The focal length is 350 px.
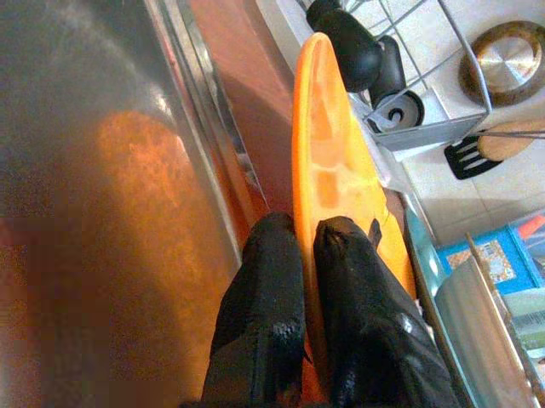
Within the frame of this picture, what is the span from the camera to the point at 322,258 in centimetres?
7.9

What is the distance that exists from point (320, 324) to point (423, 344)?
0.02 m

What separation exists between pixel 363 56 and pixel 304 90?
0.20m

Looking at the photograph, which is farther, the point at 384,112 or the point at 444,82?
the point at 444,82

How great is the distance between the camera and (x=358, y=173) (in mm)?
176

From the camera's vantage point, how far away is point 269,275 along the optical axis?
6.7 centimetres

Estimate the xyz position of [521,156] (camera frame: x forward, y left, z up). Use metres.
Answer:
(0.623, -0.448, 0.089)

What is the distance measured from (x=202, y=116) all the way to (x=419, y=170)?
64.7 centimetres

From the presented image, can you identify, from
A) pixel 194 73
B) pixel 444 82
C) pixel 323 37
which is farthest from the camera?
pixel 444 82

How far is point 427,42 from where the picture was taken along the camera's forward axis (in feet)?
2.07

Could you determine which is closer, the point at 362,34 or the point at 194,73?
the point at 194,73

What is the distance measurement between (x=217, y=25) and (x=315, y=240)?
184 mm

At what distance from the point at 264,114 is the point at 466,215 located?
623 millimetres

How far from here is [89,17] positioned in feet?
0.52

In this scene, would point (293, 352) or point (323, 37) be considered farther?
point (323, 37)

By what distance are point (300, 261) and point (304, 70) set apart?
58 mm

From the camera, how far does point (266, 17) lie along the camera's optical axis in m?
0.27

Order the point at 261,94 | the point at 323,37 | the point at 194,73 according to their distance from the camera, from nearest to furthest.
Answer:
the point at 323,37
the point at 194,73
the point at 261,94

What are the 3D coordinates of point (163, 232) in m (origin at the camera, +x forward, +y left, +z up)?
(0.151, 0.049, -0.012)

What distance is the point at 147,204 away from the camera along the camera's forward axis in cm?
15.4

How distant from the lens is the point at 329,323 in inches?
2.78

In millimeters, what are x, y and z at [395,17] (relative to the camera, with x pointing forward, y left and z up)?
(630, -222, 347)

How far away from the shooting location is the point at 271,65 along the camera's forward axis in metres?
0.27
